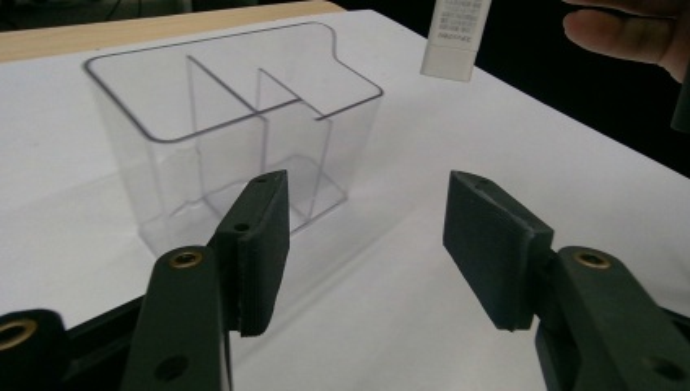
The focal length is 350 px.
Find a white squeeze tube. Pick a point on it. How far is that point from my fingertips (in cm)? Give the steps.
Where the fingertips would meet: at (375, 219), depth ≈ 11.4 cm
White squeeze tube: at (458, 21), depth ≈ 13.4 cm
Forward = object depth − fingertip depth = 13.4 − 11.4 = 2.0 cm
Right of the fingertips ≈ 3.3 cm
Down from the fingertips ≈ -7.4 cm
Total distance = √(forward² + right² + down²) = √(2.0² + 3.3² + (-7.4)²) = 8.3 cm
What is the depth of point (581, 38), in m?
0.161
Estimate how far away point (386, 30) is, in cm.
51.0
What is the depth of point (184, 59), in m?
0.162
